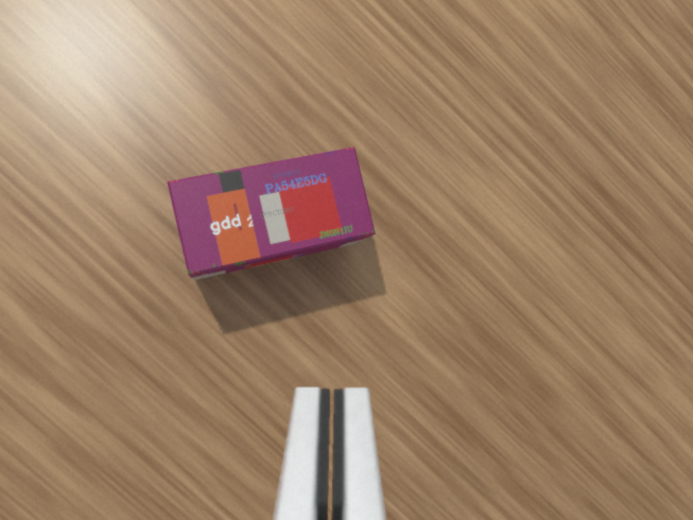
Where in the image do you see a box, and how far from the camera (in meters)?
(271,212), 0.196 meters

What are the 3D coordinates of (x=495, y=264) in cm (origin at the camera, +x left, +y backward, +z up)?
(-6.6, -25.2, -0.2)

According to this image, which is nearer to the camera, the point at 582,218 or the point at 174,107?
the point at 174,107

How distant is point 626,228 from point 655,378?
2.80 inches

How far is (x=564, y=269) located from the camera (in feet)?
0.851

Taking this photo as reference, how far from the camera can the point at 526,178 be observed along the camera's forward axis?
0.849 feet

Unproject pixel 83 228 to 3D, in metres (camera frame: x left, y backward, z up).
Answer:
(0.101, -0.218, 0.012)

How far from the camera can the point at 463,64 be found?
25.7 centimetres

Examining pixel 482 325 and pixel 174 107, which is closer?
pixel 174 107

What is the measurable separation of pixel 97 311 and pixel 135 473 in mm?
63

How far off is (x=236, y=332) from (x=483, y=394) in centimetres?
11.0

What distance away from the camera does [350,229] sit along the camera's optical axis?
0.659 feet

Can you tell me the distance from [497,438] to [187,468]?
0.130 metres

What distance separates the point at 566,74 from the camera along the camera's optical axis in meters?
0.267

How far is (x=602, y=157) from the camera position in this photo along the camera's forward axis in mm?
268

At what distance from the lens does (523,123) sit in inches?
10.26

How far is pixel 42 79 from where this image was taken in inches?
8.64
